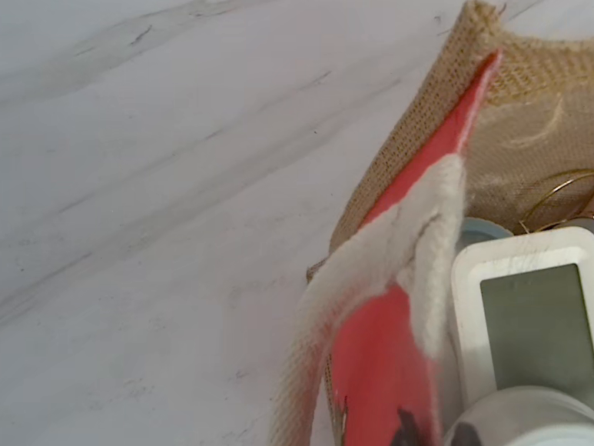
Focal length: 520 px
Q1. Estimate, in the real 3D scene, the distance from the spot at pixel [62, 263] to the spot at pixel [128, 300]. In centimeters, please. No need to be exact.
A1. 4 cm

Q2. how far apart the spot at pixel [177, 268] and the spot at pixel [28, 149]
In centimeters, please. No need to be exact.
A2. 12 cm

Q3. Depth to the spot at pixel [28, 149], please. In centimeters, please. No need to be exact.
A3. 37 cm

